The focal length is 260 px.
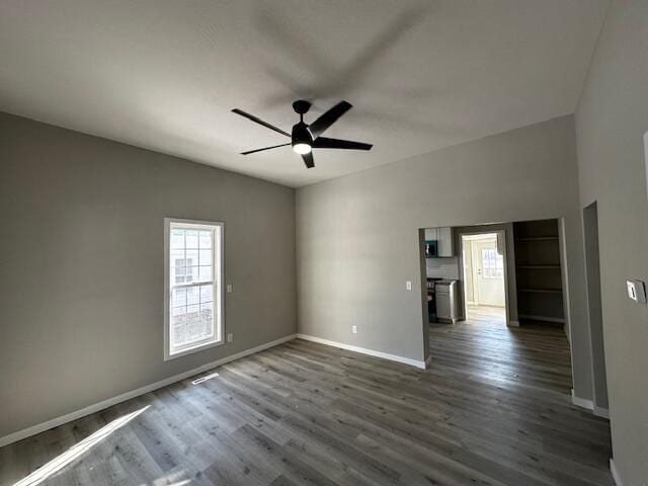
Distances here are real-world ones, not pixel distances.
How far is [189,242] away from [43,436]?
2475mm

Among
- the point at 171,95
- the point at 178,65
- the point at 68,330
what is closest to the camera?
the point at 178,65

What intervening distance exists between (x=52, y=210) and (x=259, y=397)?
3.06 metres

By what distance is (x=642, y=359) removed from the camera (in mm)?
1259

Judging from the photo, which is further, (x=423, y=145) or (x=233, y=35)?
(x=423, y=145)

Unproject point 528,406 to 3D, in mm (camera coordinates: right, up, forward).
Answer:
(2169, -1738, 2738)

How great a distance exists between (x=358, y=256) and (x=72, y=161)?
3.97 metres

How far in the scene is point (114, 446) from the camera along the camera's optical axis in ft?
7.72

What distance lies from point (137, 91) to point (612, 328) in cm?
409

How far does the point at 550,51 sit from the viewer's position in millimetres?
1874

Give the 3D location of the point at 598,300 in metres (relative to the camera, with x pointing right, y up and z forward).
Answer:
(2.72, -0.57, 2.55)

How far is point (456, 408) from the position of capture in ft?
9.02

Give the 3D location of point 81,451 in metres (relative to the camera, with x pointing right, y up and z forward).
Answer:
(-2.16, -1.86, 2.30)

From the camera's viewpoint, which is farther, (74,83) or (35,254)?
(35,254)

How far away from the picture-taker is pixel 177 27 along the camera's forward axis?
1.62 metres

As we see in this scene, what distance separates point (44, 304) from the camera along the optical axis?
103 inches

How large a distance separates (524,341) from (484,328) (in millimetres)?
885

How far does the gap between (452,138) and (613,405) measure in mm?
2938

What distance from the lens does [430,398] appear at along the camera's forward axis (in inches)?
117

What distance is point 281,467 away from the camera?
81.2 inches

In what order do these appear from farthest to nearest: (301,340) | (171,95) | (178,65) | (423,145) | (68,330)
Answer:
(301,340) → (423,145) → (68,330) → (171,95) → (178,65)

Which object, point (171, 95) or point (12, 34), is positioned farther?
point (171, 95)

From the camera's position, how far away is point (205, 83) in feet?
7.09
